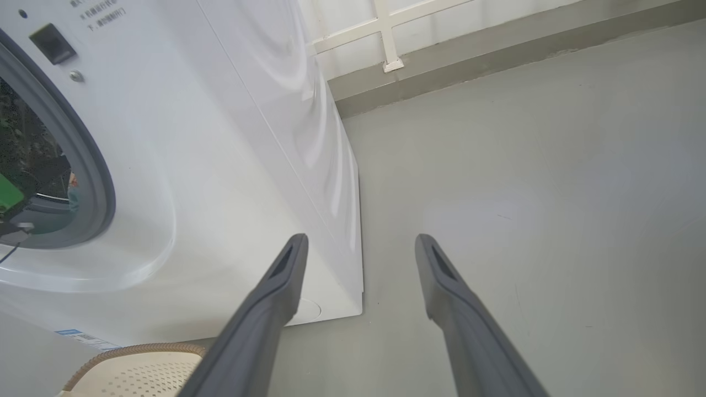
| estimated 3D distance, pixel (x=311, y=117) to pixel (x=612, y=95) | 73.3 cm |
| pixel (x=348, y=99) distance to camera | 92.0 cm |
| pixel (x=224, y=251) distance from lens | 31.0 cm |
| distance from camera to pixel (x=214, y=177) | 23.9 cm |
